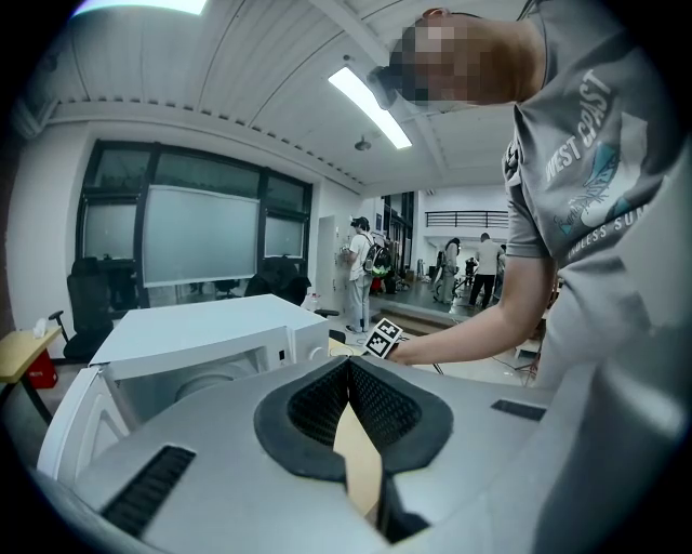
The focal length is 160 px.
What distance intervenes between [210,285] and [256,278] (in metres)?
1.718

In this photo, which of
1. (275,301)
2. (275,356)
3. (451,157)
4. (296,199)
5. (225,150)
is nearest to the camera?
(275,356)

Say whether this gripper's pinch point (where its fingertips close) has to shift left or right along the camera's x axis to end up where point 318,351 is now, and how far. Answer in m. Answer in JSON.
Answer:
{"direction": "left", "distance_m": 0.074}

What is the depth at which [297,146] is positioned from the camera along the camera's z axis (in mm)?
2182

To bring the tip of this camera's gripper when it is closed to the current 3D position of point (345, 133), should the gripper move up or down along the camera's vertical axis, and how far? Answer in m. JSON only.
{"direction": "up", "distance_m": 2.096}

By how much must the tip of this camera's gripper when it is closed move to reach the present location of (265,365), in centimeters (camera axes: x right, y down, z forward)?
(-18.9, 14.2, 20.0)

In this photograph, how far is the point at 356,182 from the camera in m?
3.458

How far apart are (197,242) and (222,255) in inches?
15.99

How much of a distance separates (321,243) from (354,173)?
1.709 m

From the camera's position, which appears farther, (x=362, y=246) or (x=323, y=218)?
(x=323, y=218)

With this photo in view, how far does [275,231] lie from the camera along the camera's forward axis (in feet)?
8.746

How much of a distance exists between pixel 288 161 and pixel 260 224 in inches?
44.56

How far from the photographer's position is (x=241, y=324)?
0.979 feet

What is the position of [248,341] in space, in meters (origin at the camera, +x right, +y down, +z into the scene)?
(-0.182, 0.119, 0.259)

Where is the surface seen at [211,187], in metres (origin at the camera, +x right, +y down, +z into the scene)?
(-1.991, -1.298, 1.792)

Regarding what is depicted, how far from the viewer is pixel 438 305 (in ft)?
10.968

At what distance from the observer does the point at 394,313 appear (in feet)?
10.628

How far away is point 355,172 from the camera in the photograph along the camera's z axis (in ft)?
10.005

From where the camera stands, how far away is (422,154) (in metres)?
2.162

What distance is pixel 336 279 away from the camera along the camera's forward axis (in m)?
2.834

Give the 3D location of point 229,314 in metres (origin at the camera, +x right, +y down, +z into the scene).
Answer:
(-0.285, 0.092, 0.339)

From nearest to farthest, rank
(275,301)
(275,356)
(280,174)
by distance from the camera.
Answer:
(275,356), (275,301), (280,174)

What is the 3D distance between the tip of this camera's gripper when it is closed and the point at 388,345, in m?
0.313

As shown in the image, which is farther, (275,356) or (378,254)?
(378,254)

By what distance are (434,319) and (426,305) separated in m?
0.522

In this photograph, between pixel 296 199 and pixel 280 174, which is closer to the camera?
pixel 280 174

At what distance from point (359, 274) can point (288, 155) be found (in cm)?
220.3
